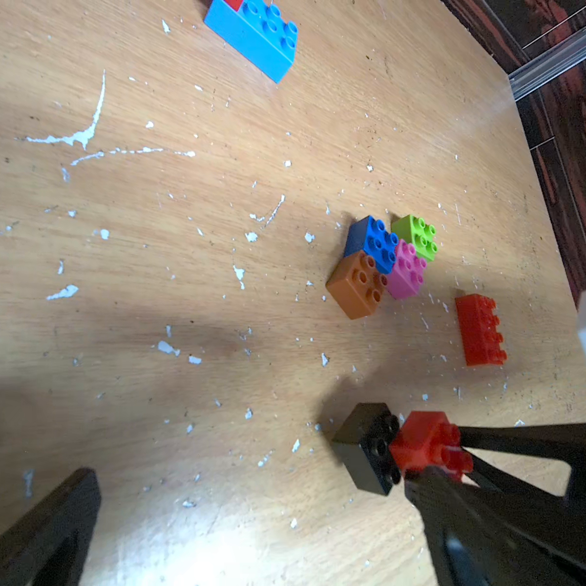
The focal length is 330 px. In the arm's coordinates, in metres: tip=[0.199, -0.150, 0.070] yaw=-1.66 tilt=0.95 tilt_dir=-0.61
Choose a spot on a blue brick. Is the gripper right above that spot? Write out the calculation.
Blue brick: at (368, 237)
Spot straight below the gripper: (166, 458)
Gap right in the image ≈ 0.132 m
Gap up in the image ≈ 0.130 m
Image right, in the arm's axes = (cos(yaw), sin(yaw)) = (cos(-1.66), sin(-1.66)) = (-0.089, -0.996)
Image up, in the arm's axes = (-sin(yaw), cos(yaw)) = (0.996, -0.089)
Move = gap right · image right + gap up · image up = 0.132 · (-0.089, -0.996) + 0.130 · (0.996, -0.089) = (0.118, -0.143) m
Goal = tip + move = (0.199, -0.150) + (0.118, -0.143) = (0.317, -0.293) m
Length of the move = √(0.118² + (-0.143)²) = 0.185 m
Lined up (within 0.02 m)? 0.185 ≥ 0.02, so no
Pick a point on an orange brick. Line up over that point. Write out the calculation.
Orange brick: at (355, 285)
Spot straight below the gripper: (166, 458)
Gap right in the image ≈ 0.113 m
Gap up in the image ≈ 0.091 m
Image right, in the arm's axes = (cos(yaw), sin(yaw)) = (cos(-1.66), sin(-1.66)) = (-0.089, -0.996)
Image up, in the arm's axes = (-sin(yaw), cos(yaw)) = (0.996, -0.089)
Move = gap right · image right + gap up · image up = 0.113 · (-0.089, -0.996) + 0.091 · (0.996, -0.089) = (0.081, -0.121) m
Goal = tip + move = (0.199, -0.150) + (0.081, -0.121) = (0.280, -0.271) m
Length of the move = √(0.081² + (-0.121)²) = 0.146 m
Lined up before moving (within 0.02 m)? 0.146 ≥ 0.02, so no
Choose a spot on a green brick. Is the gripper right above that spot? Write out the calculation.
Green brick: at (410, 226)
Spot straight below the gripper: (166, 458)
Gap right in the image ≈ 0.192 m
Gap up in the image ≈ 0.156 m
Image right, in the arm's axes = (cos(yaw), sin(yaw)) = (cos(-1.66), sin(-1.66)) = (-0.089, -0.996)
Image up, in the arm's axes = (-sin(yaw), cos(yaw)) = (0.996, -0.089)
Move = gap right · image right + gap up · image up = 0.192 · (-0.089, -0.996) + 0.156 · (0.996, -0.089) = (0.138, -0.205) m
Goal = tip + move = (0.199, -0.150) + (0.138, -0.205) = (0.337, -0.355) m
Length of the move = √(0.138² + (-0.205)²) = 0.247 m
Lined up (within 0.02 m)? 0.247 ≥ 0.02, so no
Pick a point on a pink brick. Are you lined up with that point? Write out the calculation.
Pink brick: at (407, 279)
Spot straight below the gripper: (166, 458)
Gap right in the image ≈ 0.174 m
Gap up in the image ≈ 0.108 m
Image right, in the arm's axes = (cos(yaw), sin(yaw)) = (cos(-1.66), sin(-1.66)) = (-0.089, -0.996)
Image up, in the arm's axes = (-sin(yaw), cos(yaw)) = (0.996, -0.089)
Move = gap right · image right + gap up · image up = 0.174 · (-0.089, -0.996) + 0.108 · (0.996, -0.089) = (0.092, -0.183) m
Goal = tip + move = (0.199, -0.150) + (0.092, -0.183) = (0.291, -0.333) m
Length of the move = √(0.092² + (-0.183)²) = 0.205 m
Lined up (within 0.02 m)? 0.205 ≥ 0.02, so no
